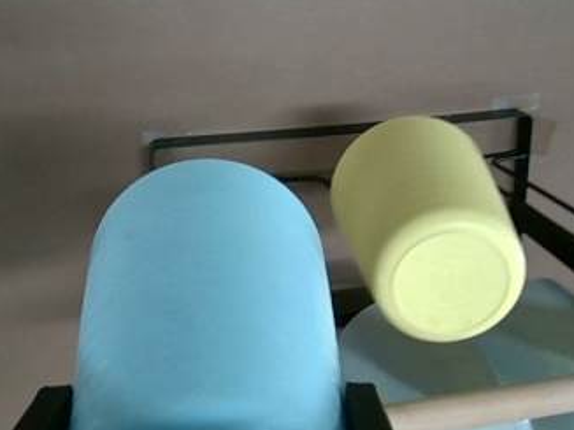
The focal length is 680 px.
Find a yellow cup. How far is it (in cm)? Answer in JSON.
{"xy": [432, 237], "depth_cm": 25.0}
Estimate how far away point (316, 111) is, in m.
0.392
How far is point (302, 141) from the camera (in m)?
0.396
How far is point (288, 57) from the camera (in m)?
0.378
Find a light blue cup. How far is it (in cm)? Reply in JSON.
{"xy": [206, 323], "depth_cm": 13.8}
